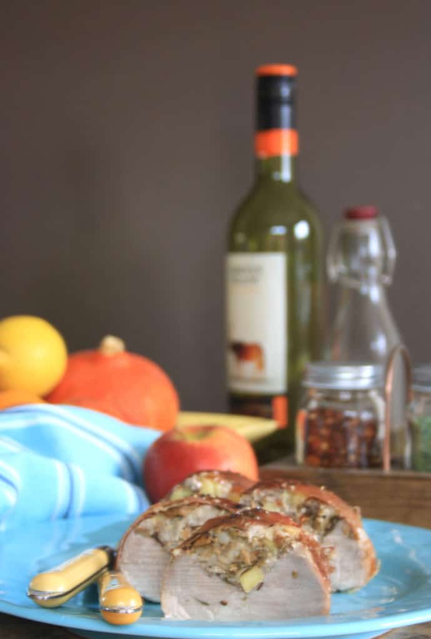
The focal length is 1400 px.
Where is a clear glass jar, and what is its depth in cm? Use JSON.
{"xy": [341, 417], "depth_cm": 93.7}
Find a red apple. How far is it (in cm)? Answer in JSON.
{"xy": [195, 456], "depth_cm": 89.9}
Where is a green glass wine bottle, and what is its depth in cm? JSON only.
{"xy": [273, 272], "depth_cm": 106.6}
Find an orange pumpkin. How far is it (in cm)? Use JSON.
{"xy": [118, 385], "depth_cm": 102.6}
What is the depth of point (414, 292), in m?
1.18
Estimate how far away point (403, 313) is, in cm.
118.5
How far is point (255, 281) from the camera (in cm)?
107.1
